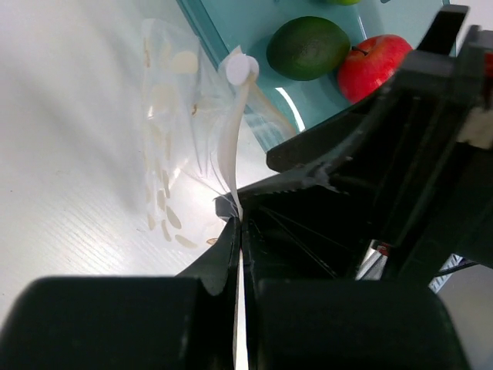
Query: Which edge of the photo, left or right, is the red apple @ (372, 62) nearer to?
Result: Right.
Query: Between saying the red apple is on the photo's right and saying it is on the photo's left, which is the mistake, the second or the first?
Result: The second.
